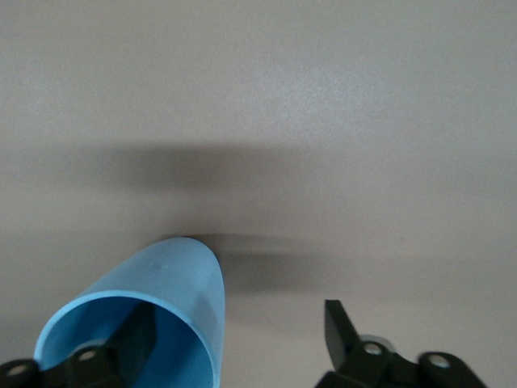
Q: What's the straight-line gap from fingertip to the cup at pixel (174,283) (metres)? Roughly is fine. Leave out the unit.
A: 0.04
